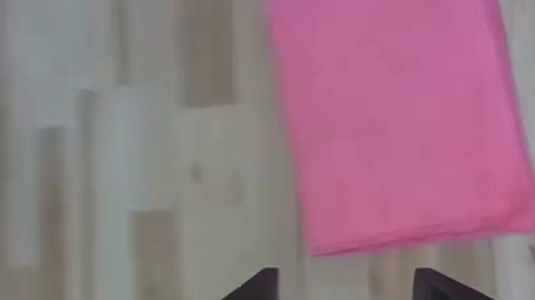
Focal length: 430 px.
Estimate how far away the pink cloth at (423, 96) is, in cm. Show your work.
True span ~ 14.9 cm
Endpoints: (287, 120), (512, 82)
Span in the image = sqrt((512 - 287)**2 + (120 - 82)**2) = 228 px
Distance from the camera = focal length * true span / span in the image = 430 * 14.9 / 228 = 28.1 cm
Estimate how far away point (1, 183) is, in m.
0.353
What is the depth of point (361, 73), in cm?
29.3
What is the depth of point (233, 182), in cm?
30.8
